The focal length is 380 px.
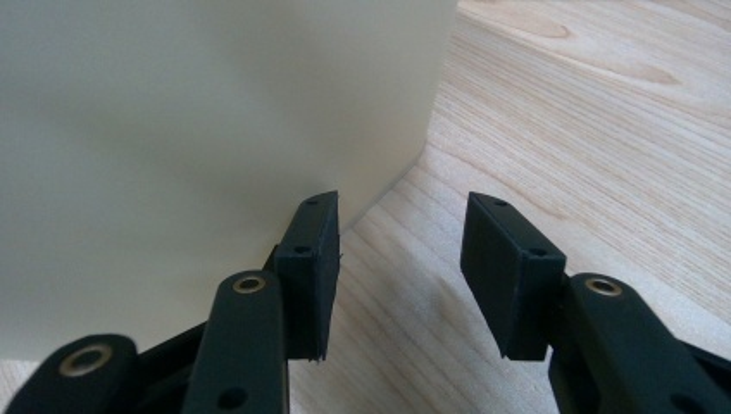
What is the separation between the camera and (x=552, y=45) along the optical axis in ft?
0.588

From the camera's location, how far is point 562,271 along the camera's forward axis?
0.070 metres

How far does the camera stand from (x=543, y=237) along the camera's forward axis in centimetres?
7.6

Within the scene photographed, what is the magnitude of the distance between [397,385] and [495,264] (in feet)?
0.168

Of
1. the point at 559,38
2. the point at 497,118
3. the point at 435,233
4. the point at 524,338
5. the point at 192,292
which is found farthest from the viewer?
the point at 559,38

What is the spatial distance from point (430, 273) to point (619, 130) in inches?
4.01

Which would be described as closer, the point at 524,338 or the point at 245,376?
the point at 245,376

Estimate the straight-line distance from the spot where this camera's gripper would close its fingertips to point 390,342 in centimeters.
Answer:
3.5

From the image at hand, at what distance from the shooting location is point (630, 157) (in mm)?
145

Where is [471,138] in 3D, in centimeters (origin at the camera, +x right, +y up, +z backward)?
(4.3, 2.8, -15.3)

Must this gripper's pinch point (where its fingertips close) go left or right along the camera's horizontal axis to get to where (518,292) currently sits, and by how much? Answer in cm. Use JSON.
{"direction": "right", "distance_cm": 2.1}

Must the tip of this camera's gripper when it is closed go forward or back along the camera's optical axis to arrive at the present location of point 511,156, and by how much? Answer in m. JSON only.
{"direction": "forward", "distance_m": 0.035}

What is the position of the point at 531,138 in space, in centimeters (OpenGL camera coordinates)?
(6.8, 2.7, -15.1)

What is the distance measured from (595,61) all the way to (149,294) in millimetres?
202

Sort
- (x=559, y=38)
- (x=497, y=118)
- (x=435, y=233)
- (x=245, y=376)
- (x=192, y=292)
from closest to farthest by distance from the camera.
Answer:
(x=245, y=376)
(x=192, y=292)
(x=435, y=233)
(x=497, y=118)
(x=559, y=38)

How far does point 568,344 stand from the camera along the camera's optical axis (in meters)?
0.067

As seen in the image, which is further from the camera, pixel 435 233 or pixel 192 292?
pixel 435 233

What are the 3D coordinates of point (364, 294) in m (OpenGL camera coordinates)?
(0.000, -0.028, -0.122)

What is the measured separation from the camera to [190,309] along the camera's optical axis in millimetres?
111

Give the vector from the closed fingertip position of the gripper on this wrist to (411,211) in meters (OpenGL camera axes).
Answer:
(0.008, 0.005, -0.024)

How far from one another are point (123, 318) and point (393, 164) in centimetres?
9.9

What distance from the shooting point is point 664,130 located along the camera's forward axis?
0.151 m

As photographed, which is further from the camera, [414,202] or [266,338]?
[414,202]

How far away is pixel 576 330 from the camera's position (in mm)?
62

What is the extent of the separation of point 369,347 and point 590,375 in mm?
65

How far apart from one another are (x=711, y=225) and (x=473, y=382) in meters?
0.102

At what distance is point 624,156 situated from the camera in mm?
145
